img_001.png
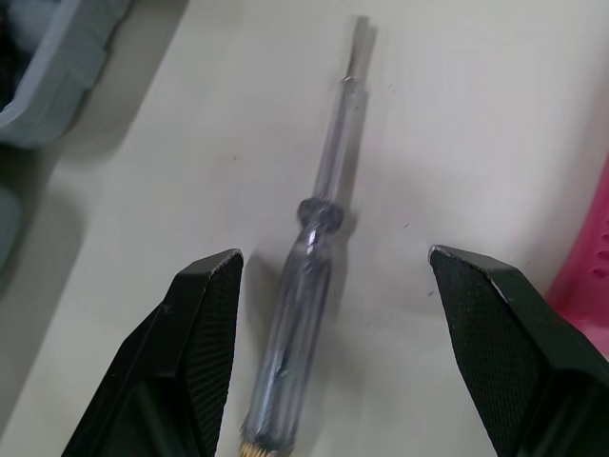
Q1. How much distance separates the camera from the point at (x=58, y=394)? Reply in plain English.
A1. 0.104 metres from the camera.

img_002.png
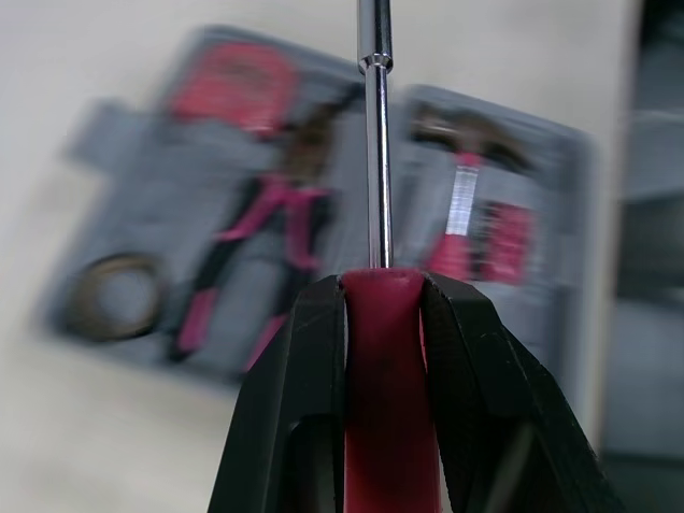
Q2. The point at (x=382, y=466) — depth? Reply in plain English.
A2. It's 0.081 metres away.

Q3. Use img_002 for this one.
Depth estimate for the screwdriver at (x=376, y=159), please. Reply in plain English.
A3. 0.105 metres or so.

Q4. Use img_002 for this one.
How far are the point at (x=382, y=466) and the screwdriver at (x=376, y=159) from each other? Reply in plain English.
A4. They're about 0.068 metres apart.

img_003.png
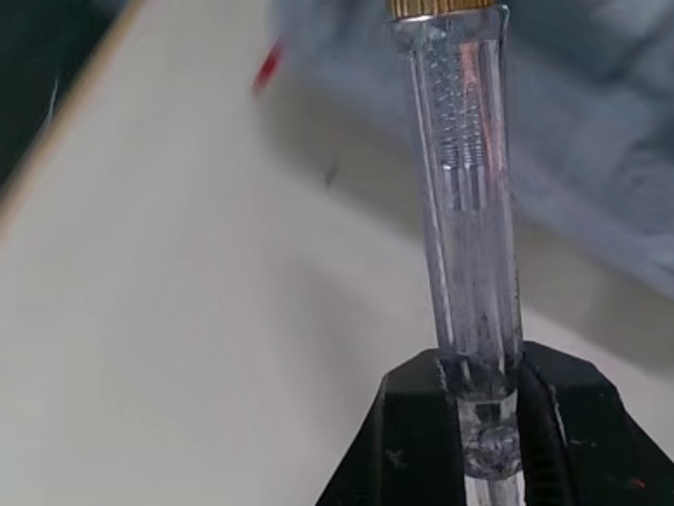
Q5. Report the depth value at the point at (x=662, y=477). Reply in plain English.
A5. 0.061 metres, roughly.

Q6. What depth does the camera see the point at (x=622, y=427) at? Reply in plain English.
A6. Looks like 0.068 metres.

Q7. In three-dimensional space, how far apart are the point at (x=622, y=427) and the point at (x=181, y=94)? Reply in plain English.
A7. It comes to 0.115 metres.

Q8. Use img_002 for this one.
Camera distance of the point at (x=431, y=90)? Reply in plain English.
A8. 0.250 metres.

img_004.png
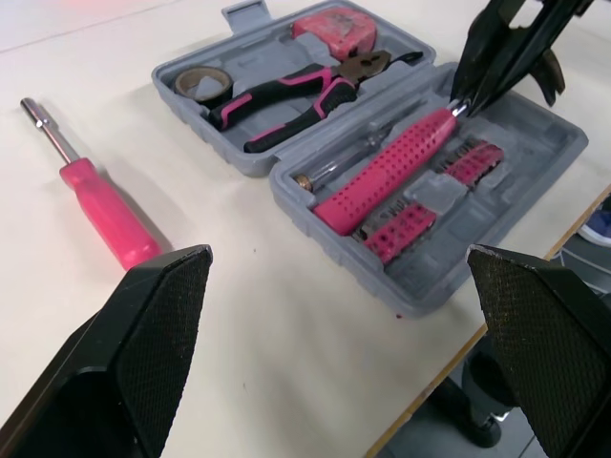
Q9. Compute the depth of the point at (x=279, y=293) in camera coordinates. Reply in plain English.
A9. Looks like 0.197 metres.

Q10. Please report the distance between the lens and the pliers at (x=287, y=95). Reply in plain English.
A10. 0.275 metres, roughly.

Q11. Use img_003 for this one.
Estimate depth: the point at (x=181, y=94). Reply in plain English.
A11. It's 0.150 metres away.

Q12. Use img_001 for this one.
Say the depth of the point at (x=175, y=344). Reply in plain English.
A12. That's 0.061 metres.

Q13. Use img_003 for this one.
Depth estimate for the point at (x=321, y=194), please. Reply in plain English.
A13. Looks like 0.147 metres.

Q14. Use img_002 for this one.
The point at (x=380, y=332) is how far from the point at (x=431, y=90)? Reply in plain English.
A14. It comes to 0.206 metres.

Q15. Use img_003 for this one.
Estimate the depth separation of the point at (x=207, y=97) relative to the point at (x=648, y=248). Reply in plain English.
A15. My estimate is 0.023 metres.

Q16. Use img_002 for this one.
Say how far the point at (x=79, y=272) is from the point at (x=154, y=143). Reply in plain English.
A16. The distance is about 0.078 metres.

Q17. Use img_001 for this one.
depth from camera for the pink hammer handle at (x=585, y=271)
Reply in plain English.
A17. 0.085 metres from the camera.

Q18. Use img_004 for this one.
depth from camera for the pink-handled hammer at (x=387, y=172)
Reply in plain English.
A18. Roughly 0.225 metres from the viewpoint.

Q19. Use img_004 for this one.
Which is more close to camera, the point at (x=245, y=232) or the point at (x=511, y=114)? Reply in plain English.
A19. Looks like the point at (x=245, y=232).

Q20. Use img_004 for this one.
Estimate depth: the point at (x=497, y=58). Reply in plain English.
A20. It's about 0.214 metres away.

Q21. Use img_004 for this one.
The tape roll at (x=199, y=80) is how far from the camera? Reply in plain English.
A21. Close to 0.282 metres.

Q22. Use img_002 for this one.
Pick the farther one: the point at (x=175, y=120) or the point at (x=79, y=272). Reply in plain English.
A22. The point at (x=175, y=120), by depth.

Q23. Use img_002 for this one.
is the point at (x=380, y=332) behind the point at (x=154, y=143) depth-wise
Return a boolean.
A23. False

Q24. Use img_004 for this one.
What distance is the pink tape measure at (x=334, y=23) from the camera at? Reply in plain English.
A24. About 0.317 metres.

